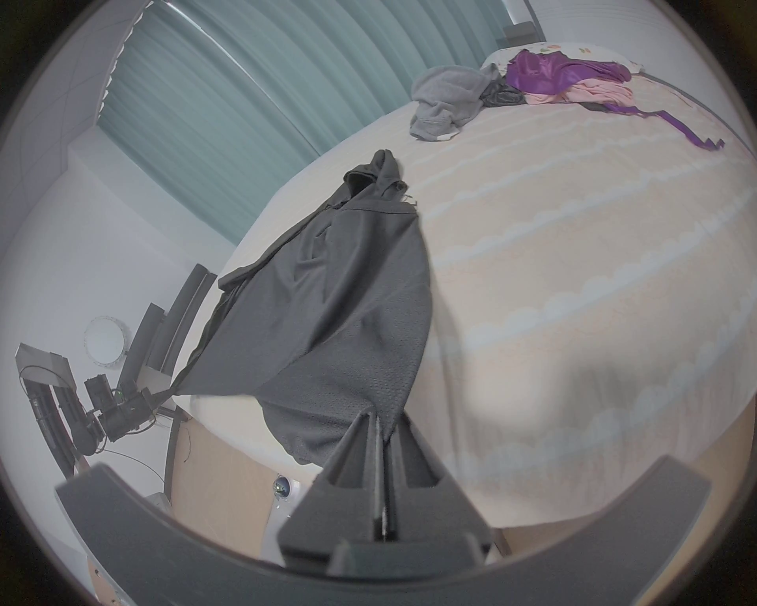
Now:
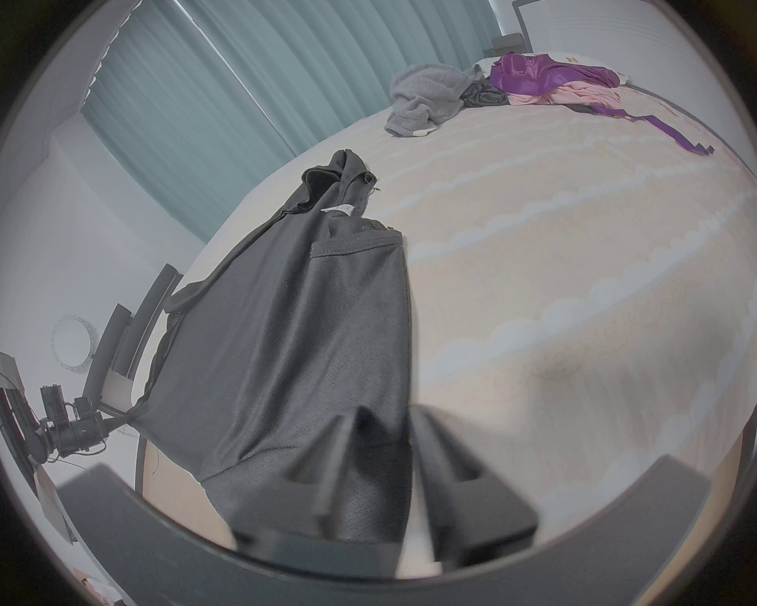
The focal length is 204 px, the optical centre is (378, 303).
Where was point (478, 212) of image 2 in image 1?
[496, 221]
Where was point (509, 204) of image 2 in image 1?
[523, 214]
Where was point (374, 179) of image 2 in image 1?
[405, 186]
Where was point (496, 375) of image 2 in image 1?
[506, 350]
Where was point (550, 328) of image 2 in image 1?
[548, 316]
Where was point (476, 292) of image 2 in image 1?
[493, 289]
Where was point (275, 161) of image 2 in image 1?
[299, 161]
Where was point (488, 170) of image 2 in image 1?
[506, 180]
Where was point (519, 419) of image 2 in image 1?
[522, 381]
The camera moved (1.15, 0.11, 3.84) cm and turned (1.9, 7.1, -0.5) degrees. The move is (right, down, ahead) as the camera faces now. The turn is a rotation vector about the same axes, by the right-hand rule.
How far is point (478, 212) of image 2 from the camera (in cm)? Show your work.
In image 1: (496, 221)
Lens distortion: too large to triangulate
Depth by eye ≈ 13.6 cm
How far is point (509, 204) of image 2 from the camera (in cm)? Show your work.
In image 1: (523, 214)
Lens distortion: too large to triangulate
Depth by eye ≈ 12.7 cm
